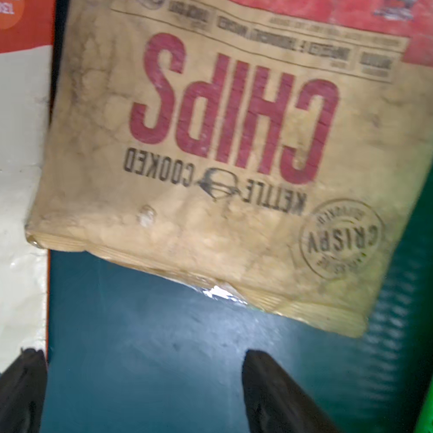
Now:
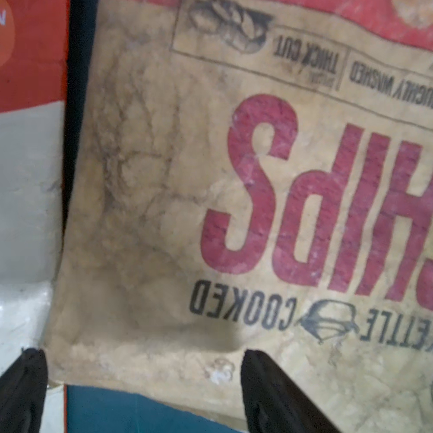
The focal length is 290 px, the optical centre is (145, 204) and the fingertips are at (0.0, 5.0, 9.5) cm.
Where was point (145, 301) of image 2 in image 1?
[95, 162]
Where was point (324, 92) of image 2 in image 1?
[201, 33]
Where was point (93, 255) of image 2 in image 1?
[65, 135]
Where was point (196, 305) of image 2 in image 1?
[128, 165]
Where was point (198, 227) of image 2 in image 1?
[127, 113]
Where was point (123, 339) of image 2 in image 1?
[82, 190]
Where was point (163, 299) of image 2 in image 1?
[107, 161]
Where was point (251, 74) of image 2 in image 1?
[155, 21]
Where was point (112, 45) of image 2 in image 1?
[77, 7]
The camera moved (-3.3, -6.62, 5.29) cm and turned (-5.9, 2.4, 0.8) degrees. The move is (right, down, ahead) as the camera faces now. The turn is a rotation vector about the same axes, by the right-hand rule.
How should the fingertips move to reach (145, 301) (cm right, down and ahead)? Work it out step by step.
Match in image 1: (95, 162)
Lens distortion: small
Without the rotation = (95, 162) rotated by (5.9, -2.4, -0.8) degrees = (80, 131)
Parallax in y = 131 - 301 = -170 px
Pixels from centre = 131 - 204 = -73 px
Depth = (focal length * move down - pixels from centre * move ahead) / parallax = (290 * (-6.62) - (-73) * 5.29) / (-170) = (-1919.8 - (-386.17)) / (-170) = -1533.63 / (-170) = 9.0 cm
Right of the camera ≈ 0.0 cm
Down from the camera ≈ 2.8 cm
From the fingertips = (right, down, depth) - fingertips = (0.0, 2.8, 9.0) - (0.0, 5.0, 9.5) = (0.0, -2.2, -0.5) cm
Between the fingers? no
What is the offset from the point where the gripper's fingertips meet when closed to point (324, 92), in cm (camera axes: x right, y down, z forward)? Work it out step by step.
Match in image 1: (201, 33)
Lens distortion: small
Without the rotation = (201, 33) rotated by (5.9, -2.4, -0.8) degrees = (189, -9)
Parallax in x = 189 - 324 = -135 px
Pixels from centre = 189 - 145 = 44 px
Depth = (focal length * move right - pixels from centre * move ahead) / parallax = (290 * (-3.3) - 44 * 5.29) / (-135) = (-957 - 232.76) / (-135) = -1189.76 / (-135) = 8.8 cm
Right of the camera ≈ 5.5 cm
Down from the camera ≈ -3.2 cm
From the fingertips = (right, down, depth) - fingertips = (5.5, -3.2, 8.8) - (0.0, 5.0, 9.5) = (5.5, -8.2, -0.7) cm
Between the fingers? no
